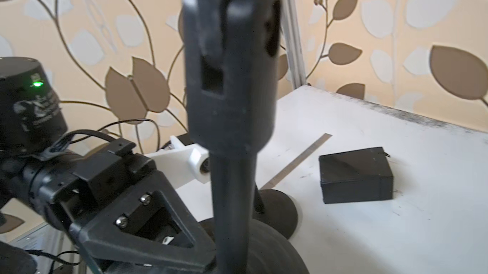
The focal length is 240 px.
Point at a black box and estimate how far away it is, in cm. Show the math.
Position in the image: (356, 177)
Opposite edges: (354, 150), (358, 201)
Size in the image = sqrt((358 - 354)^2 + (201 - 150)^2) = 51 px
Real size ≈ 7.8 cm
Distance from the camera = focal length * real size / size in the image = 240 * 7.8 / 51 = 36.7 cm
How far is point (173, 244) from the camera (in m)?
0.163
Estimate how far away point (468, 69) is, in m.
0.399
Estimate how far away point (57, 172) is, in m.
0.182
